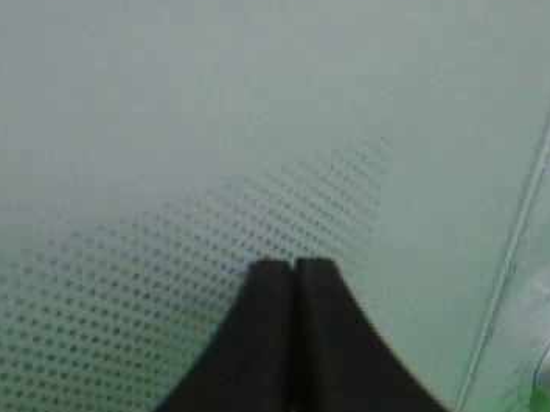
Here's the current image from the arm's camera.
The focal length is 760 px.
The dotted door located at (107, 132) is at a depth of 9.6 cm.
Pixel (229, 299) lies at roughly 12.8 cm from the camera.
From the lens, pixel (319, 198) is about 12.8 cm away.
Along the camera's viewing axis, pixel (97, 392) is 12.2 cm out.
